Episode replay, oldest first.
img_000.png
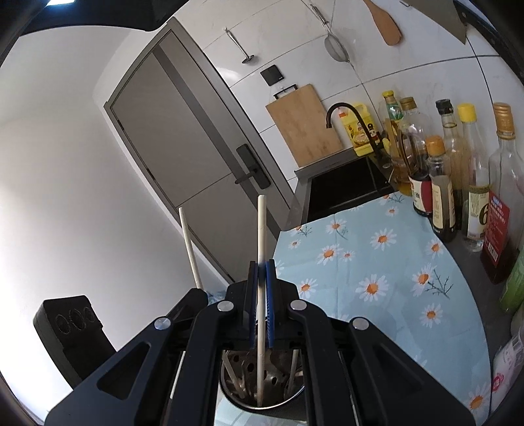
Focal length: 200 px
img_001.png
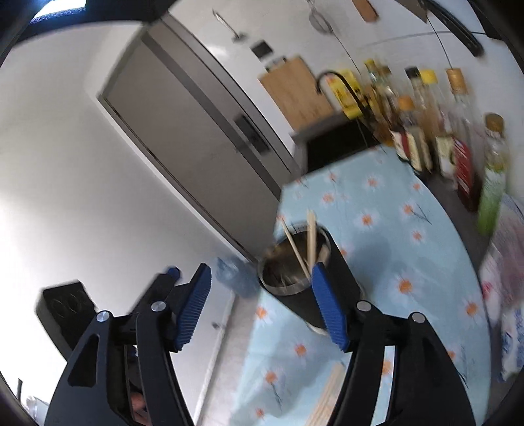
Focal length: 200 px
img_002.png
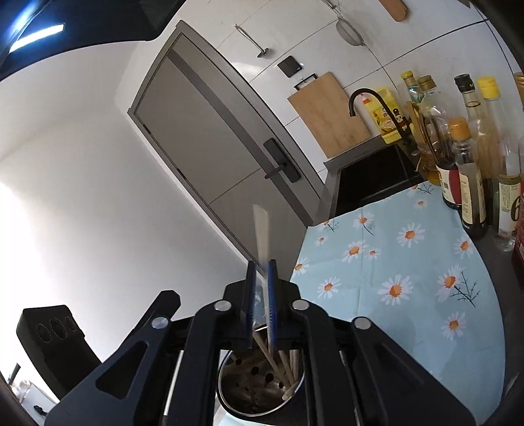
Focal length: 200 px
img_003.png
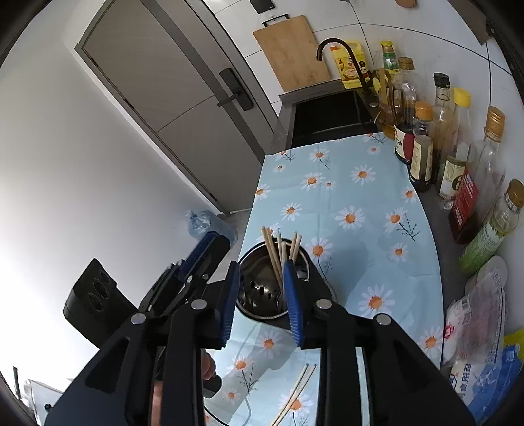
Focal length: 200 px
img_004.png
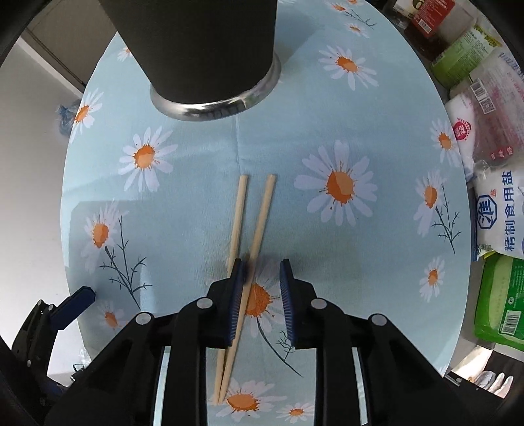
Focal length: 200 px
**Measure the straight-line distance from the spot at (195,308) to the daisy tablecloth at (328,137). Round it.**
roughly 14 cm

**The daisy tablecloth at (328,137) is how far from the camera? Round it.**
roughly 14 cm

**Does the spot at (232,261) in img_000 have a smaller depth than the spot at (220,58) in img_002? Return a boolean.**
false

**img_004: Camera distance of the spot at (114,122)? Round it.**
roughly 14 cm

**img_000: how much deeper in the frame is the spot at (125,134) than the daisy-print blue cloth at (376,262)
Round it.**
roughly 86 cm

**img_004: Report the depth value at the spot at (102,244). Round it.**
roughly 13 cm

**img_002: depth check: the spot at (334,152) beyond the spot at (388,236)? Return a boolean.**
true

